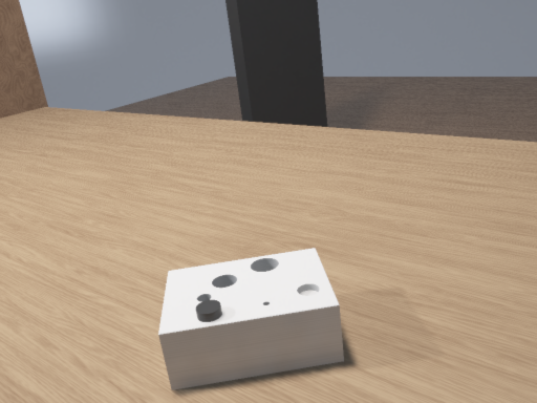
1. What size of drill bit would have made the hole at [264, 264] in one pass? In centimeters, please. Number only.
2.7
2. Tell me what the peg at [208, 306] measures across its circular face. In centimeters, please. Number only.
2.1
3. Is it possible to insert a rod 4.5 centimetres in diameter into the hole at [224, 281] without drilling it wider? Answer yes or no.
No.
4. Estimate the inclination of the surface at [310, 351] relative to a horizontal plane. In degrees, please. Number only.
90
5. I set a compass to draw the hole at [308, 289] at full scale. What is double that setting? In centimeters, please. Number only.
1.9
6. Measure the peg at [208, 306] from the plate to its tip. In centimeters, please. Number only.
0.8
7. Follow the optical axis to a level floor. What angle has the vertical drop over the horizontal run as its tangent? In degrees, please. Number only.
21
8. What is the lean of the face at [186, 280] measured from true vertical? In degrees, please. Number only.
90
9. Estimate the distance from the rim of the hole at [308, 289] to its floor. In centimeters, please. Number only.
0.7
